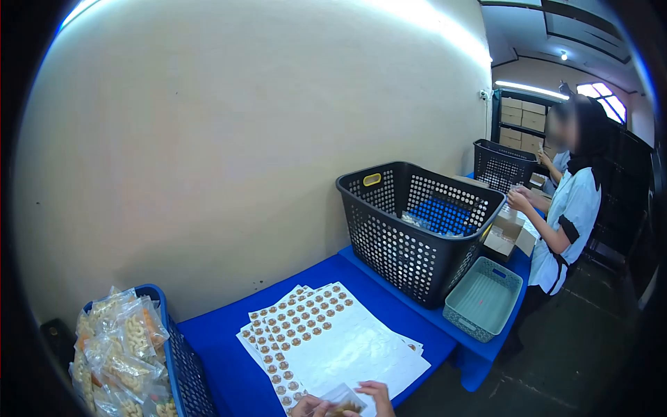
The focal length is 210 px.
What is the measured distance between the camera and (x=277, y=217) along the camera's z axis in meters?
0.738

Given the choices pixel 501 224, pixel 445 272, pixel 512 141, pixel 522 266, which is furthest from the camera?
pixel 512 141

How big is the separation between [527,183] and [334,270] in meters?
1.432

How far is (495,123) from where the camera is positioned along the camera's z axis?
1.813 meters

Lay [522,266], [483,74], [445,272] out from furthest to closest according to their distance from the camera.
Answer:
1. [483,74]
2. [522,266]
3. [445,272]

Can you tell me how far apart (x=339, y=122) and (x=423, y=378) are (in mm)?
897

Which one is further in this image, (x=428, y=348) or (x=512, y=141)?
(x=512, y=141)

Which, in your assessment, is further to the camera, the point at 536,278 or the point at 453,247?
the point at 536,278

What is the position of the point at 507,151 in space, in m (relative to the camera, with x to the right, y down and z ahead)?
(1.429, -0.429, 1.348)

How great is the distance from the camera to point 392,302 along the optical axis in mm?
677

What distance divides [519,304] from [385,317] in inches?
20.87

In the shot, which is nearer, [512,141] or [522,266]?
[522,266]

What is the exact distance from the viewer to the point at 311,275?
85.0 cm

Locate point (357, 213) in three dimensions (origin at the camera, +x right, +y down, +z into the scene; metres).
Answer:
(0.065, 0.040, 0.724)

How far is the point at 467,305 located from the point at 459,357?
0.195 metres

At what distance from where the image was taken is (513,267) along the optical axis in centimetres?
68.1

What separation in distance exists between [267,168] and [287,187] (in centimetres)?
9.7

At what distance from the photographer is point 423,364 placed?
44.8 centimetres

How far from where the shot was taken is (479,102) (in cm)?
146.9

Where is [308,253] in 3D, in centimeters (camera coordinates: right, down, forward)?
(-12.7, 21.9, 88.0)

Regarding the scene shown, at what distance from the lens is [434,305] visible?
1.972 ft

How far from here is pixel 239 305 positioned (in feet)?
2.272

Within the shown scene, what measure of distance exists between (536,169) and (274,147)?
170.9cm
